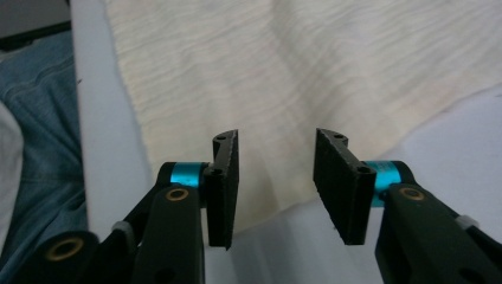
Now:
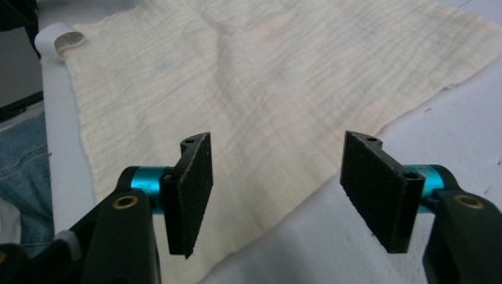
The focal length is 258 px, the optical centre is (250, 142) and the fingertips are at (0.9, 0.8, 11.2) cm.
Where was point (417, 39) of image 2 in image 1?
[499, 15]
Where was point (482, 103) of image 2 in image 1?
out of view
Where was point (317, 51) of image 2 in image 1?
[385, 13]
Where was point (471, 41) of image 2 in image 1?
out of view
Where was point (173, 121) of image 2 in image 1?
[224, 64]
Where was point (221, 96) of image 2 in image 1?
[280, 46]
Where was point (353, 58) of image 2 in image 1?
[424, 26]
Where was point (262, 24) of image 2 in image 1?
out of view
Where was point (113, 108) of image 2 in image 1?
[153, 40]
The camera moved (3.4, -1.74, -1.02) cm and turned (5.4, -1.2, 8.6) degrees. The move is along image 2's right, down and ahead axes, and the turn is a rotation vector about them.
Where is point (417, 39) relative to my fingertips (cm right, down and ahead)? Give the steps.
In image 1: (499, 15)
Lens distortion: small
With the camera's turn undone = (499, 15) rotated by (-5.4, 1.2, -8.6) degrees = (478, 7)
Disparity in x = 478 - 417 = 61 px
Pixels from centre = 478 - 250 = 228 px
Depth = (focal length * move right - pixels from centre * move ahead) / disparity = (258 * 3.4 - 228 * (-1.02)) / 61 = (877.2 - (-232.56)) / 61 = 1109.76 / 61 = 18.2 cm
Right of the camera ~ 11.9 cm
Down from the camera ~ -7.4 cm
From the fingertips = (right, down, depth) - fingertips = (11.9, -7.4, 18.2) - (0.9, 0.8, 11.2) = (11.0, -8.2, 7.0) cm
Between the fingers? no
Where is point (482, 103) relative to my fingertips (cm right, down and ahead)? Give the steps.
In image 1: out of view, so can't triangulate
Depth by eye ~ 14.8 cm
Right of the camera ~ 13.5 cm
Down from the camera ~ -2.3 cm
From the fingertips = (right, down, depth) - fingertips = (13.5, -2.3, 14.8) - (0.9, 0.8, 11.2) = (12.6, -3.1, 3.6) cm
Between the fingers? no
